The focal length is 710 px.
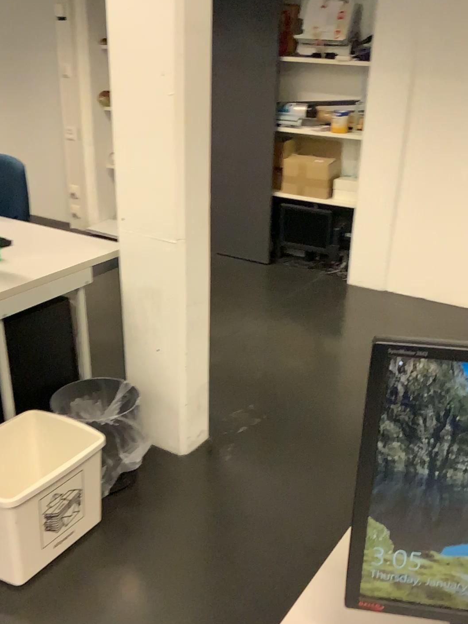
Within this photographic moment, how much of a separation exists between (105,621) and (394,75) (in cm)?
314

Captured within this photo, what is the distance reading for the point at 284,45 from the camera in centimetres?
429

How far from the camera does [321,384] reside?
3.15 m

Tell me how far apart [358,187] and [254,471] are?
2210mm

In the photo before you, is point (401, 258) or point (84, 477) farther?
point (401, 258)

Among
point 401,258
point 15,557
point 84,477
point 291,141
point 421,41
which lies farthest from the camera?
point 291,141

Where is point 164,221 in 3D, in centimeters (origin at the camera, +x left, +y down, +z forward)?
(22, -29, 232)

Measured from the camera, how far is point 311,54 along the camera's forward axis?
168 inches

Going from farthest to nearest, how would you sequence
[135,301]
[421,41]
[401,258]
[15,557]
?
[401,258]
[421,41]
[135,301]
[15,557]

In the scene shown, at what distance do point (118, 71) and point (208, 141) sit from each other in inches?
88.8

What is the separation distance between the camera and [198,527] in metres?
2.24

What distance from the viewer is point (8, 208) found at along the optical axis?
3.02 meters

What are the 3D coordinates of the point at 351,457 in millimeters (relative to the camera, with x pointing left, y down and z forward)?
(-437, 543, 2617)

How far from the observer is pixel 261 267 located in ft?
15.3

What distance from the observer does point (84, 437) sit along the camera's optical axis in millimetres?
2308

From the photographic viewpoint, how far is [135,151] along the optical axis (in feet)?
7.26

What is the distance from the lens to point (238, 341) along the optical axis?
3.55 m

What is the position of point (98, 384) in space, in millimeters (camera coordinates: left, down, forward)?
(474, 255, 2484)

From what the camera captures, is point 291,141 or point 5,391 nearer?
point 5,391

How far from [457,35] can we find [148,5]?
2.15 m

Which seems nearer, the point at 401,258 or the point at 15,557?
the point at 15,557

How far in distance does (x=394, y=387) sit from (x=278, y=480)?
1768 mm

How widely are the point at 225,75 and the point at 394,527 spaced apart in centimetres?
403
